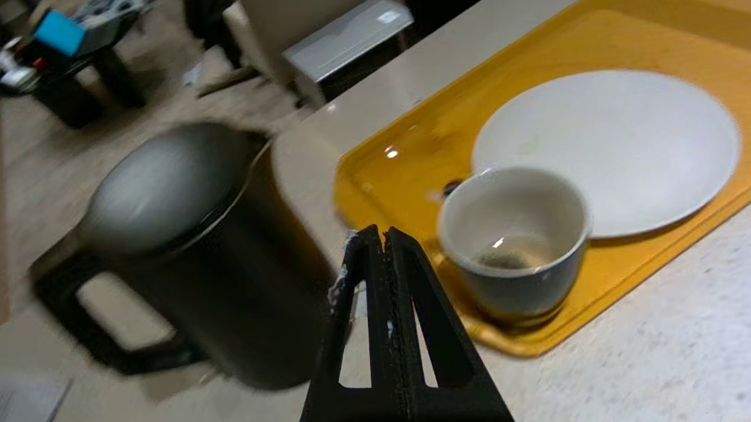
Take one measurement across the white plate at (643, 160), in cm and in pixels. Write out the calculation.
Real size: about 20.2 cm
Edges: (519, 94), (712, 197)
Apparent size = sqrt((712 - 519)^2 + (197 - 94)^2) = 219 px
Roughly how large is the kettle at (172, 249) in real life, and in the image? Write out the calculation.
Real size: about 18.3 cm
Edges: (63, 238), (329, 265)
Apparent size = sqrt((329 - 63)^2 + (265 - 238)^2) = 267 px
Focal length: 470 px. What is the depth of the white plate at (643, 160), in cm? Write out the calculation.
Distance = focal length * real size / apparent size = 470 * 20.2 / 219 = 43.4 cm
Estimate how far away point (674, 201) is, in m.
0.364
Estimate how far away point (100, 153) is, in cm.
239.5
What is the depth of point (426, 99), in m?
0.534
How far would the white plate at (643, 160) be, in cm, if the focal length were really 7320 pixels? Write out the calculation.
Distance = focal length * real size / apparent size = 7320 * 20.2 / 219 = 675.2 cm
